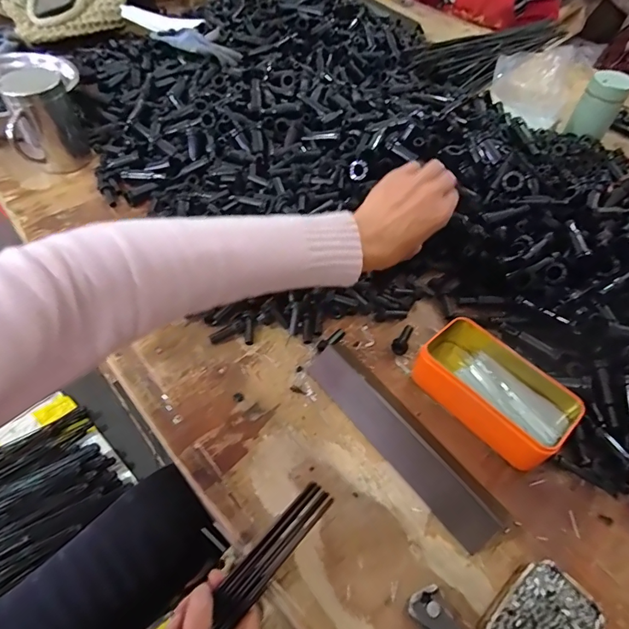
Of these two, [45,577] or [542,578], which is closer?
[542,578]

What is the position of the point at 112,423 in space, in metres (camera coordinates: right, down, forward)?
(-0.548, 0.296, 1.143)

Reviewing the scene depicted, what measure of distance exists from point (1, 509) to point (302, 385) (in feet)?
2.948

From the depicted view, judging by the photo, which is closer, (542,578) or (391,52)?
(542,578)

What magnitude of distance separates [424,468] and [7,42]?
1.009m

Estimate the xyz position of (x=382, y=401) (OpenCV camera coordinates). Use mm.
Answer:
(66, 85, 411)

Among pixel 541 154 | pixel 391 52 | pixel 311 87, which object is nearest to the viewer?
pixel 541 154

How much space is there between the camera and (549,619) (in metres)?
0.309

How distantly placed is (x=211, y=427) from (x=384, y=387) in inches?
7.05

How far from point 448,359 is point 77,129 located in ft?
2.130

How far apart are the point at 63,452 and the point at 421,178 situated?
43.28 inches

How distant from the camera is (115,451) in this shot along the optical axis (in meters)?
1.110

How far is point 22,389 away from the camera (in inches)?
10.36

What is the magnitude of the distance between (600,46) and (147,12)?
1877 millimetres

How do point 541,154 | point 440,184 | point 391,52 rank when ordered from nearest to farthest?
point 440,184
point 541,154
point 391,52

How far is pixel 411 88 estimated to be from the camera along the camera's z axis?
732 millimetres

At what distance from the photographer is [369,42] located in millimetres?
853

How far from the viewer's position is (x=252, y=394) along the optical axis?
1.408ft

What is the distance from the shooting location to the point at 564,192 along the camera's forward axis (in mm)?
525

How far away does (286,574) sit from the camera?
0.335m

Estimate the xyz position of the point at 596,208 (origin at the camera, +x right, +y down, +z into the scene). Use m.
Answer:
(0.332, -0.125, 0.496)

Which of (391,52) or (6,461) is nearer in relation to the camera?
(391,52)

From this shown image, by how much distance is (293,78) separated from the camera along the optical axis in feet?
2.220
